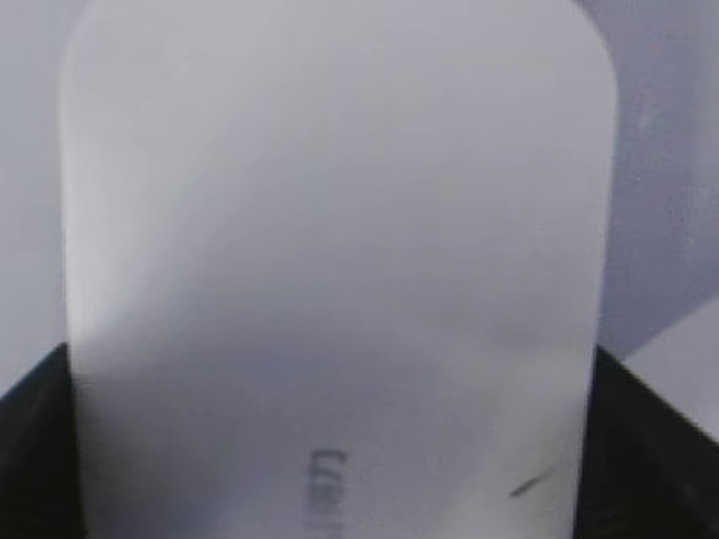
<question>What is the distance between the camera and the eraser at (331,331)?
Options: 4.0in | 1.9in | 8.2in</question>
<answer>4.0in</answer>
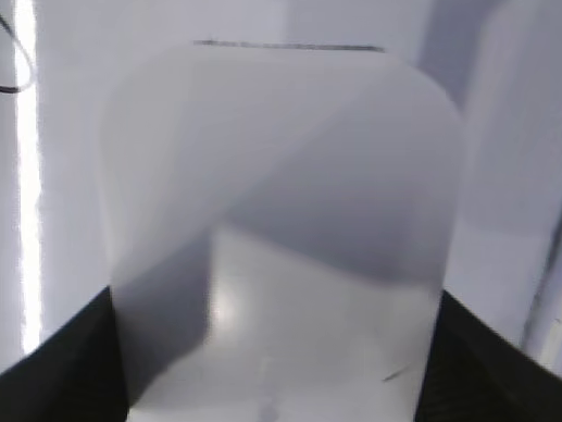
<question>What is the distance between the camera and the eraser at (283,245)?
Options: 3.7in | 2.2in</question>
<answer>3.7in</answer>
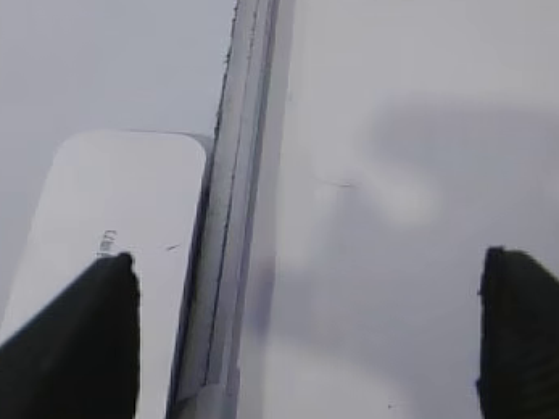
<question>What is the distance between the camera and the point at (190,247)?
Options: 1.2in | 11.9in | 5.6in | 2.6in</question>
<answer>11.9in</answer>
